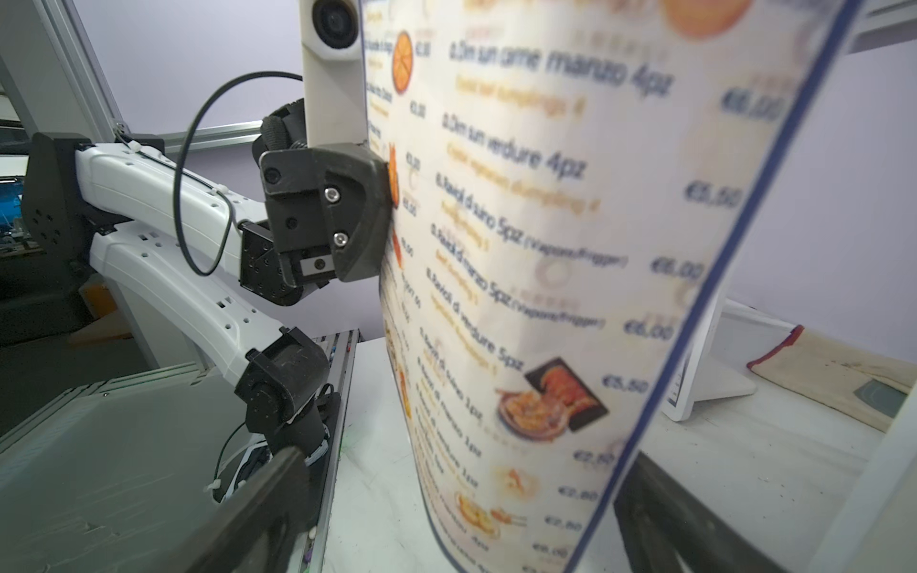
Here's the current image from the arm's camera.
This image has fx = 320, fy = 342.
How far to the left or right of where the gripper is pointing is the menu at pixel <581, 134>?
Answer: Right: 0.018 meters.
